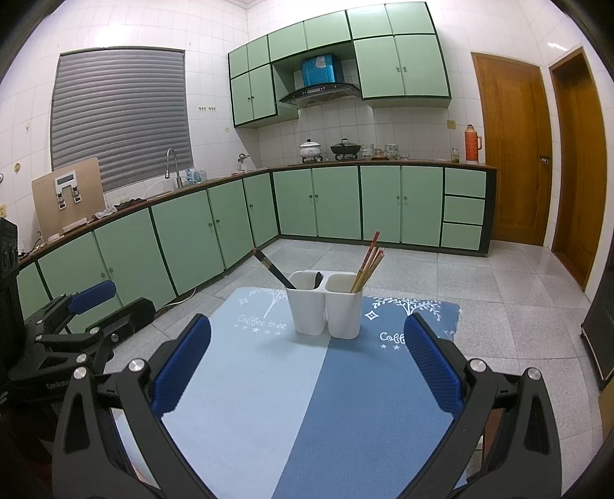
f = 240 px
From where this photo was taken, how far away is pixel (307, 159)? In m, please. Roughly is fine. 2.35 m
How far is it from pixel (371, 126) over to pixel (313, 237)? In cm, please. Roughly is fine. 135 cm
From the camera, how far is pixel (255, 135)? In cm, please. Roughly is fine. 279 cm
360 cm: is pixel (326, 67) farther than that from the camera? no
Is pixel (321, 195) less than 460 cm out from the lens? yes
